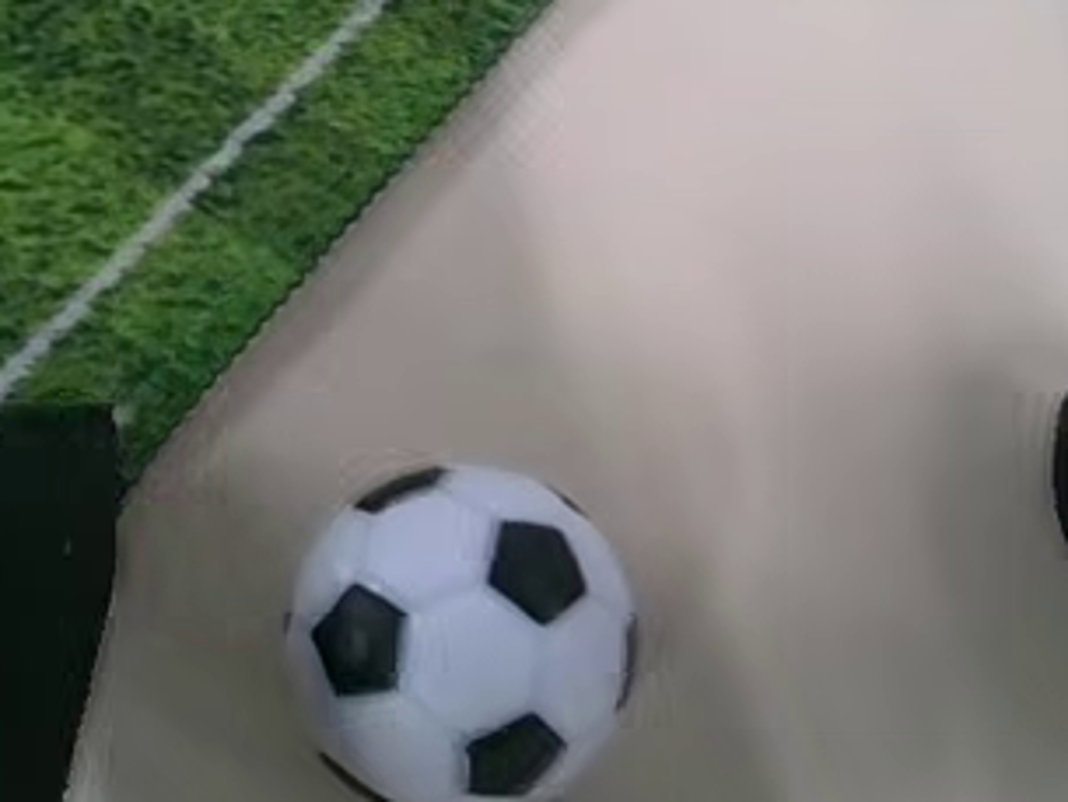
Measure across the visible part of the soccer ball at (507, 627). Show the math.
Actual size ≈ 2.2 cm
Edges: (301, 703), (627, 584)
Apparent size = √((627 - 301)² + (703 - 584)²) = 347 px
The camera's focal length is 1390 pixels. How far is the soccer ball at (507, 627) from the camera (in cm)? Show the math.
Distance from the camera = focal length · actual size / apparent size = 1390 · 2.2 / 347 = 8.8 cm
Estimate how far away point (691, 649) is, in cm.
10.3
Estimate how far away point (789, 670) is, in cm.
10.2
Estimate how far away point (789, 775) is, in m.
0.099
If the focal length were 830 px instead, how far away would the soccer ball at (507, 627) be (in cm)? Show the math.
Distance from the camera = focal length · actual size / apparent size = 830 · 2.2 / 347 = 5.3 cm
